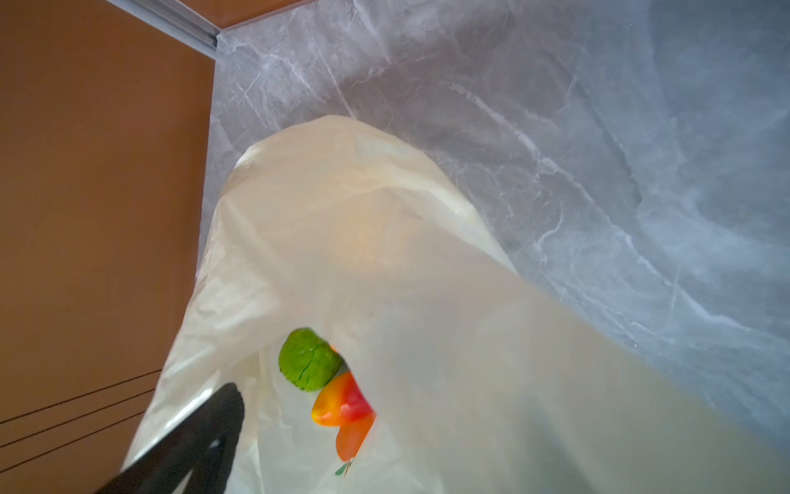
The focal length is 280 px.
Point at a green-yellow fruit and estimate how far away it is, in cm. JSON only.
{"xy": [308, 361], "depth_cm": 30.7}
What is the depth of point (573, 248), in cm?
23.3
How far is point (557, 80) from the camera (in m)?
0.241
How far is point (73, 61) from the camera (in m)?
0.406
